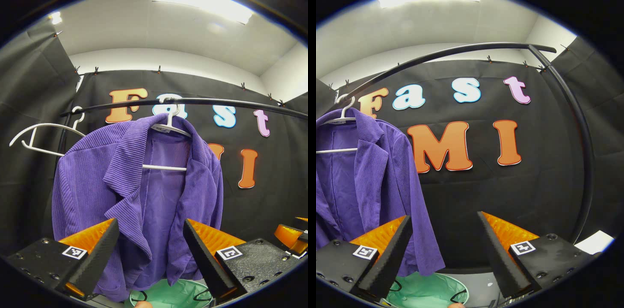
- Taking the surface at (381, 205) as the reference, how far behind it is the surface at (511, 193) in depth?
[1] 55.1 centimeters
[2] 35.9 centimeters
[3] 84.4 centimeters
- [1] 55.1 centimeters
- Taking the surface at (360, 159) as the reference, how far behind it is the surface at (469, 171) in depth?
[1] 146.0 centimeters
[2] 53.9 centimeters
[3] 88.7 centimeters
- [2] 53.9 centimeters
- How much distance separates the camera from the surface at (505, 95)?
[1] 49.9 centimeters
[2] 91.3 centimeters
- [2] 91.3 centimeters
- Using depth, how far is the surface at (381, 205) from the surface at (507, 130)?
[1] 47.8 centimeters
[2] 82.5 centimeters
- [2] 82.5 centimeters
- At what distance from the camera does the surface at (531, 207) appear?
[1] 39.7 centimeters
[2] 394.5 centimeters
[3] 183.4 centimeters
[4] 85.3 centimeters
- [4] 85.3 centimeters
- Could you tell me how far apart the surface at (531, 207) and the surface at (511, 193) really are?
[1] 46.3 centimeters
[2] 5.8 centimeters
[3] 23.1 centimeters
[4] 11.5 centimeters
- [3] 23.1 centimeters
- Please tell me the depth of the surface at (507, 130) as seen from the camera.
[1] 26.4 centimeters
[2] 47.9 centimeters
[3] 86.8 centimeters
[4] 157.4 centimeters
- [3] 86.8 centimeters
